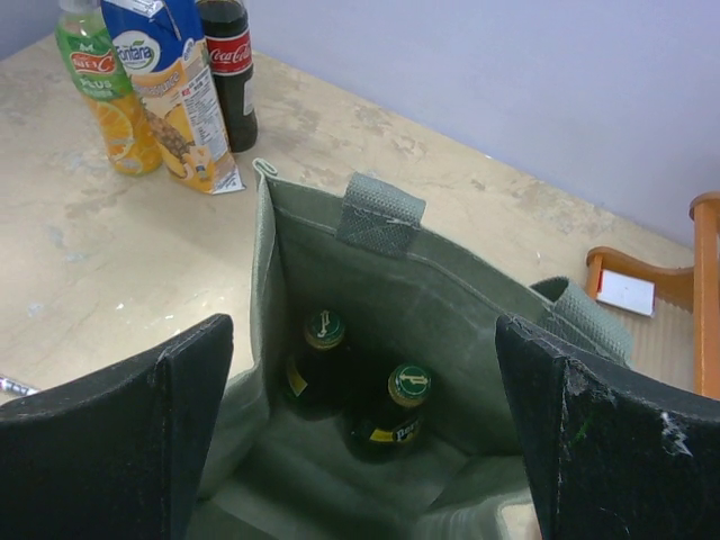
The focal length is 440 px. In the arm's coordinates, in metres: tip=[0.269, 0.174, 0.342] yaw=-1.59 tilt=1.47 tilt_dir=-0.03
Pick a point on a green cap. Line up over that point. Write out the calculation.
Green cap: at (323, 325)
Spot straight below the gripper: (318, 475)
Error right in the image ≈ -0.008 m
Error up in the image ≈ 0.068 m
Image right, in the arm's axes = (cos(yaw), sin(yaw)) = (cos(-1.59), sin(-1.59)) = (-0.019, -1.000)
Image up, in the arm's axes = (-sin(yaw), cos(yaw)) = (1.000, -0.019)
Move = error right * image right + error up * image up = -0.008 * (-0.019, -1.000) + 0.068 * (1.000, -0.019) = (0.068, 0.007) m
Target = tip + move = (0.269, 0.174) + (0.068, 0.007) = (0.337, 0.181) m
Distance to move = sqrt(0.068^2 + 0.007^2) = 0.068 m
Lined up already (within 0.02 m)? 0.068 >= 0.02, so no
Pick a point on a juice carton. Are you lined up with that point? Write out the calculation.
Juice carton: at (159, 38)
Spot straight below the gripper: (318, 475)
Error right in the image ≈ -0.174 m
Error up in the image ≈ 0.328 m
Image right, in the arm's axes = (cos(yaw), sin(yaw)) = (cos(-1.59), sin(-1.59)) = (-0.019, -1.000)
Image up, in the arm's axes = (-sin(yaw), cos(yaw)) = (1.000, -0.019)
Move = error right * image right + error up * image up = -0.174 * (-0.019, -1.000) + 0.328 * (1.000, -0.019) = (0.331, 0.168) m
Target = tip + move = (0.269, 0.174) + (0.331, 0.168) = (0.600, 0.342) m
Distance to move = sqrt(0.331^2 + 0.168^2) = 0.371 m
Lined up (within 0.02 m)? 0.371 >= 0.02, so no
